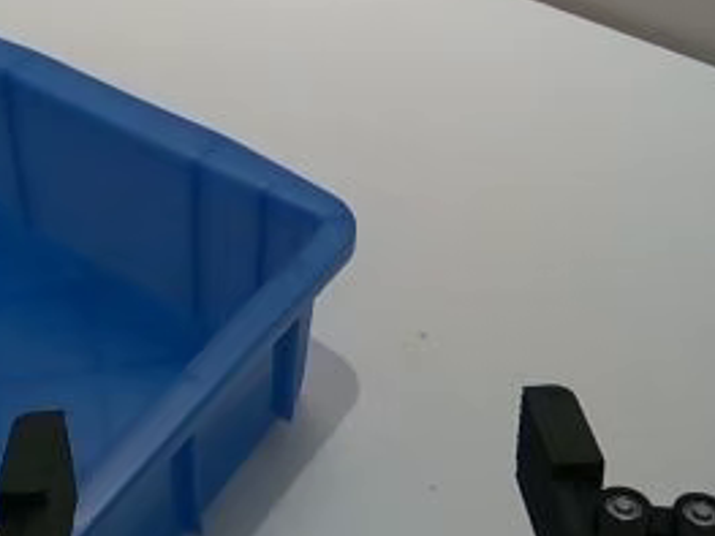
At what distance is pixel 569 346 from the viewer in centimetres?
36.5

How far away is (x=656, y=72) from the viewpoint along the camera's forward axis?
485 mm

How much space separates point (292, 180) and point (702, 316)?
16.4cm

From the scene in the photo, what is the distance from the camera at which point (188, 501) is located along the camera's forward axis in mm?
282

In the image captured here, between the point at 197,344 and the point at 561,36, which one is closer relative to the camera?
the point at 197,344

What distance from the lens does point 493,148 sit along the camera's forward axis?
1.429 ft

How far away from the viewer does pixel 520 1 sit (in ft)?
1.703

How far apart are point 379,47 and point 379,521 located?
0.239m

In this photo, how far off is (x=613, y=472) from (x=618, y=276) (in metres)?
0.084

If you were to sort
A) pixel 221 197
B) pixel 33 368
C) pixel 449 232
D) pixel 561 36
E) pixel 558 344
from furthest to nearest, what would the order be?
pixel 561 36 > pixel 449 232 > pixel 558 344 > pixel 33 368 > pixel 221 197

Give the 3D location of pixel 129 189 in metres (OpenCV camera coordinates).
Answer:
(-0.071, -0.025, 0.327)

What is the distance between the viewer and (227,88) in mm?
446

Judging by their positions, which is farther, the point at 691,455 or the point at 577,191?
the point at 577,191

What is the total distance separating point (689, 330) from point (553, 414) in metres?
0.220

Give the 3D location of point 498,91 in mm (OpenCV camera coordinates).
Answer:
(60, -77, 464)

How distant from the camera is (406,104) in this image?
17.75 inches

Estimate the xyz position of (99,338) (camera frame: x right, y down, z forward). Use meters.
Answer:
(-0.083, 0.022, 0.340)

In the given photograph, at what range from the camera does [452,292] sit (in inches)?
14.81

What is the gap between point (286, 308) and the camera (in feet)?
0.883

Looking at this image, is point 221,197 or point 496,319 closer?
point 221,197

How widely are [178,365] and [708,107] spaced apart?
0.873 ft

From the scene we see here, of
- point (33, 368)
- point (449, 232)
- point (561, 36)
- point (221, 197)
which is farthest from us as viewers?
point (561, 36)

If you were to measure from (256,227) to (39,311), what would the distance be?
0.087 m
